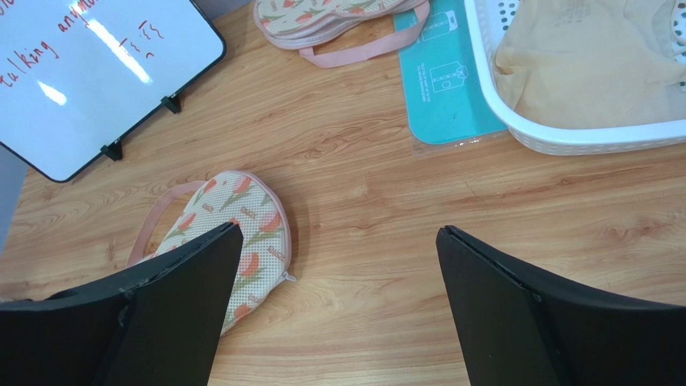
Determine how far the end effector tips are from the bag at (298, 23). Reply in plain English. From the end effector fingertips to the bag at (298, 23) it is 442 millimeters.
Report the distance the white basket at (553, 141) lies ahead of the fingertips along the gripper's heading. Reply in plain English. The remaining forward travel before the fingers are even with the white basket at (553, 141) is 114 millimeters.
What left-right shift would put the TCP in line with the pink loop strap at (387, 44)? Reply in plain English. The sideways correction needed to align the end effector with the pink loop strap at (387, 44) is 63 millimeters to the right.
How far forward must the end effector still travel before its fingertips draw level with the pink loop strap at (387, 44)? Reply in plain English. Along the tool axis, the pink loop strap at (387, 44) sits beyond the tool tip by 351 millimeters.
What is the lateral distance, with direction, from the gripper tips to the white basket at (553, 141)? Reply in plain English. The horizontal offset in the image from the tool tip to the white basket at (553, 141) is 164 millimeters to the right.
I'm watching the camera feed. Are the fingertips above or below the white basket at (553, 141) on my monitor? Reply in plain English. The fingertips appear below the white basket at (553, 141) in the 2D image.
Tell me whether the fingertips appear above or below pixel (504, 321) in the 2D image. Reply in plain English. In the 2D image, the fingertips are above pixel (504, 321).
